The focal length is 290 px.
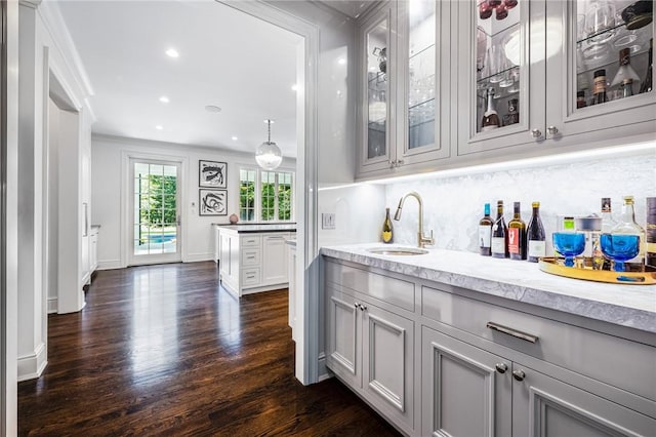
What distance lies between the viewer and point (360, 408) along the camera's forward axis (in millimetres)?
1671

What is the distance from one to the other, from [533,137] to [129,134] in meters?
6.82

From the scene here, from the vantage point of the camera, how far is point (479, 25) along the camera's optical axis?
1361 millimetres

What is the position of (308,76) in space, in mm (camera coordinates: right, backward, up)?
(-127, -1834, 902)

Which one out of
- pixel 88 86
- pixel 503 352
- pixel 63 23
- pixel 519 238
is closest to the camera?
pixel 503 352

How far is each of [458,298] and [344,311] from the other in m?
0.80

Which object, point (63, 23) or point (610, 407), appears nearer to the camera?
point (610, 407)

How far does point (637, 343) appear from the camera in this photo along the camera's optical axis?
2.33 feet

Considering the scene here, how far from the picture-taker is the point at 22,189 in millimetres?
1997

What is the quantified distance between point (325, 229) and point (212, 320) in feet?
6.36

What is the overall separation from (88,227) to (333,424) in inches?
181

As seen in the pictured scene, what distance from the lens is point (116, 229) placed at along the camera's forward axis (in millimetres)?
5957

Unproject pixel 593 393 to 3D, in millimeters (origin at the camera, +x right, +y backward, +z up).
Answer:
(719, -780, -472)

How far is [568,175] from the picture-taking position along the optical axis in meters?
1.33

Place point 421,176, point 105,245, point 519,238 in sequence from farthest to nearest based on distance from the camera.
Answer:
point 105,245
point 421,176
point 519,238

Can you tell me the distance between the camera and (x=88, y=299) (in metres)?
3.76

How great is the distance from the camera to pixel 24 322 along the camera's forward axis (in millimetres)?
2047

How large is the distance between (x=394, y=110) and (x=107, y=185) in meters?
6.41

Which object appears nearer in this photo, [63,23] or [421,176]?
[421,176]

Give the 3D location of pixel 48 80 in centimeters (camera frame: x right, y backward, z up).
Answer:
(-232, -239, 114)

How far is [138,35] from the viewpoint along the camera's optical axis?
2574 millimetres

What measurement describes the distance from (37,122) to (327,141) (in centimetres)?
210
